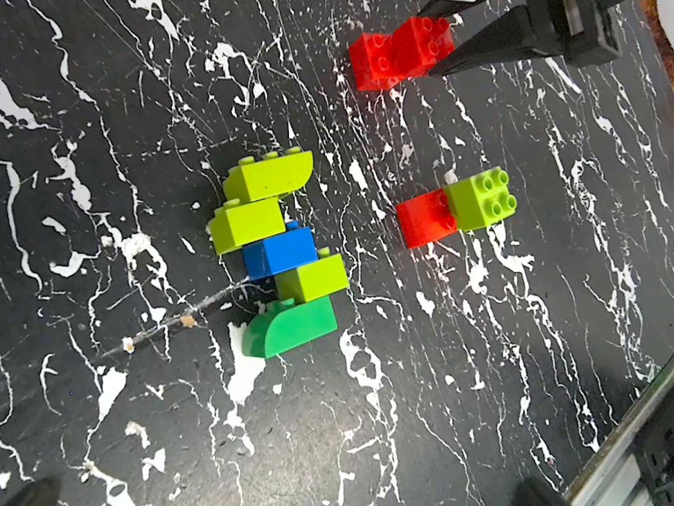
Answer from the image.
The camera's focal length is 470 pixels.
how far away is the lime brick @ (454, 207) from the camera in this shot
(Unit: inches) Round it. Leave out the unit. 13
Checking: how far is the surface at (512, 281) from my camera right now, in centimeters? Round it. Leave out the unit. 40
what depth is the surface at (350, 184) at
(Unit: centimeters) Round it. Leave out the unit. 32
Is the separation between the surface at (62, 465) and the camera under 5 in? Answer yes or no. no
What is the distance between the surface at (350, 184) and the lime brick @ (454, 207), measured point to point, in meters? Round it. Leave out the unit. 0.07
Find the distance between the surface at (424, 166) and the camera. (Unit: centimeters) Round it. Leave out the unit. 36
